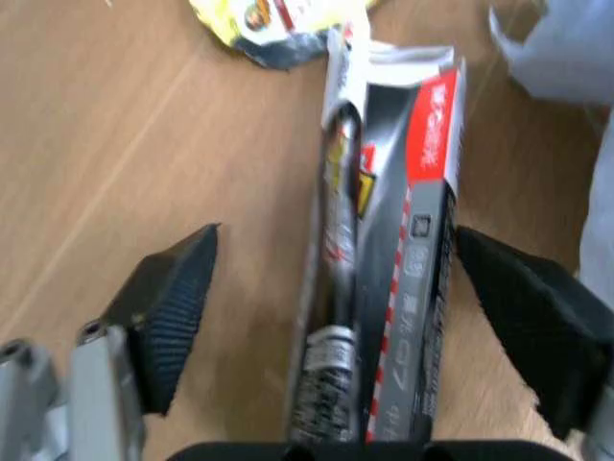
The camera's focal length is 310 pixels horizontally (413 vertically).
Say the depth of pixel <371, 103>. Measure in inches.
5.6
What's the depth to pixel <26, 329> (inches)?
5.9
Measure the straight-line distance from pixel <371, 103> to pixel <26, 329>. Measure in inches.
7.3
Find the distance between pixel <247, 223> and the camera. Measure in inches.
5.9
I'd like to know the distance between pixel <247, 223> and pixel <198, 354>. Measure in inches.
2.0
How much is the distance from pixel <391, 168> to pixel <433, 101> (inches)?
1.2
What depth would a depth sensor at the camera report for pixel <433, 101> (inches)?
5.3
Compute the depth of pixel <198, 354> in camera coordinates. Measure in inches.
5.4
